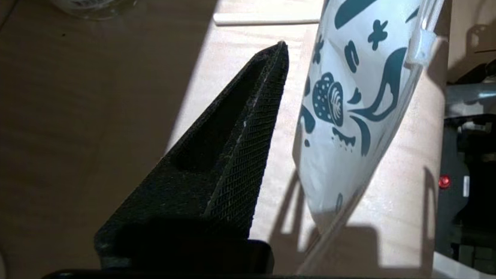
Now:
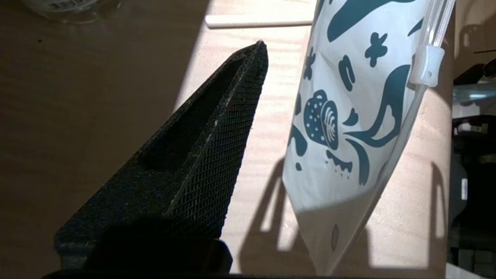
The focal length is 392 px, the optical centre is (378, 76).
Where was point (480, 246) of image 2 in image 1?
[481, 243]
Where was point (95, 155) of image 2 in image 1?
[111, 140]
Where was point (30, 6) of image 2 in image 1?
[55, 4]
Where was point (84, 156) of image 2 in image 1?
[102, 141]
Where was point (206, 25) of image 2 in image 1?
[214, 22]
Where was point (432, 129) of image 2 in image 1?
[424, 123]
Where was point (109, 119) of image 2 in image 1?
[125, 108]
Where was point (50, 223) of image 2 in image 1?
[71, 200]
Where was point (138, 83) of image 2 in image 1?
[151, 75]
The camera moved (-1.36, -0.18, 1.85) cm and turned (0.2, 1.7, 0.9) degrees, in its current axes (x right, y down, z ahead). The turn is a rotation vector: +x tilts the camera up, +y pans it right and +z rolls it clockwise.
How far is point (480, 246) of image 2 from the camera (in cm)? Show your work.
In image 1: (481, 243)
Lens distortion: small
Corrected for the turn = (481, 243) rotated by (-0.2, -1.7, -0.9) degrees = (471, 242)
Shift in x = 471 - 480 = -9 px, too small to triangulate
Depth ~ 78.8 cm
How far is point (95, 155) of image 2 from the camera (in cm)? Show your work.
In image 1: (111, 140)
Lens distortion: small
Corrected for the turn = (111, 140) rotated by (-0.2, -1.7, -0.9) degrees = (95, 147)
Shift in y = 147 - 155 = -8 px, too small to triangulate
Depth ~ 25.7 cm
